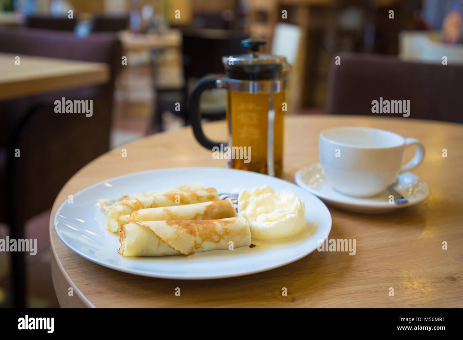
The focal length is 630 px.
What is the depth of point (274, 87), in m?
0.785
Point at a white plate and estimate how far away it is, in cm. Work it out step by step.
Pixel: (197, 265)
Edge pixels: (56, 223), (330, 228)
Apparent span = sqrt((330 - 56)**2 + (228 - 223)**2) = 274 px
Physical span ~ 27.1 cm
Depth = focal length * physical span / apparent span = 630 * 27.1 / 274 = 62.3 cm
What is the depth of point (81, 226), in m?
0.631
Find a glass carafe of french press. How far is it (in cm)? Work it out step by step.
Pixel: (249, 109)
Edge pixels: (248, 170), (249, 38)
Apparent span = sqrt((249 - 248)**2 + (170 - 38)**2) = 132 px
Physical span ~ 16.7 cm
Depth = focal length * physical span / apparent span = 630 * 16.7 / 132 = 79.7 cm
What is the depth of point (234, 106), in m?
0.801
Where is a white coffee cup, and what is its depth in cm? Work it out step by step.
Pixel: (365, 159)
Edge pixels: (320, 160), (423, 157)
Apparent span = sqrt((423 - 320)**2 + (160 - 157)**2) = 103 px
Physical span ~ 12.0 cm
Depth = focal length * physical span / apparent span = 630 * 12.0 / 103 = 73.4 cm
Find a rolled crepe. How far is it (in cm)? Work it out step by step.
Pixel: (182, 237)
Edge pixels: (119, 240), (250, 232)
Apparent span = sqrt((250 - 119)**2 + (240 - 232)**2) = 131 px
Physical span ~ 12.6 cm
Depth = focal length * physical span / apparent span = 630 * 12.6 / 131 = 60.6 cm
